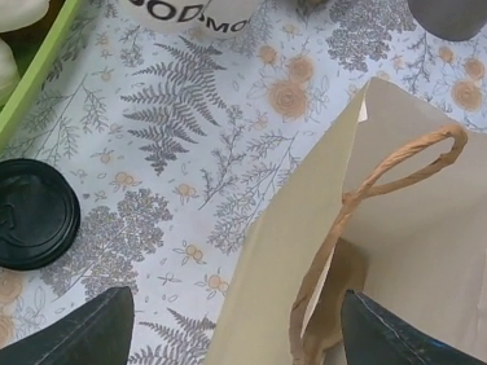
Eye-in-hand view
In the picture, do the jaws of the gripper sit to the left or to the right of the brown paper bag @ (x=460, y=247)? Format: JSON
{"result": "left"}
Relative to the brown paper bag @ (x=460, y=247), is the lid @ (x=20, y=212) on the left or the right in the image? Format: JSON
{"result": "left"}
